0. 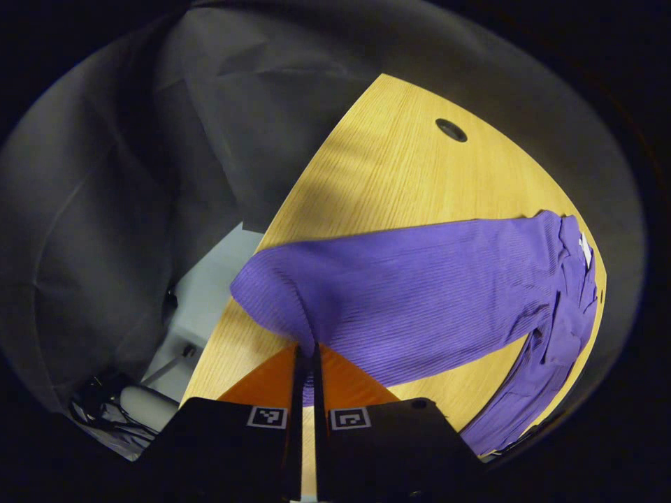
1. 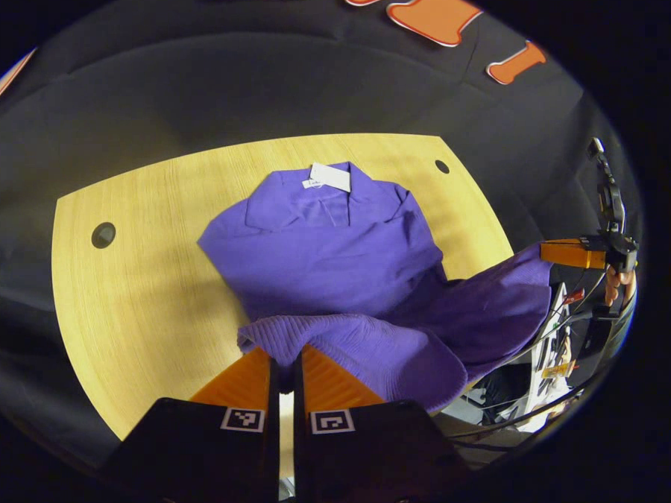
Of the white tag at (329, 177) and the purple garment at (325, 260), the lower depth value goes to the purple garment.
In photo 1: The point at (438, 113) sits 541mm from the camera.
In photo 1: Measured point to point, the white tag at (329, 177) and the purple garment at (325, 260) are 206mm apart.
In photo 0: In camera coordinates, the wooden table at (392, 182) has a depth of 188mm.
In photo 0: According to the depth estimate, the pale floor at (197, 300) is 820mm from the camera.
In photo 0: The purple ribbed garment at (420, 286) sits 156mm from the camera.
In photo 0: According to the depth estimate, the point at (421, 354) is 140mm from the camera.
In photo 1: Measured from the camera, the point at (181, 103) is 246mm away.
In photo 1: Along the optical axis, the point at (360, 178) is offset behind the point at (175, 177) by 118mm.
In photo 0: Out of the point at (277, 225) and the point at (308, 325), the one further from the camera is the point at (277, 225).
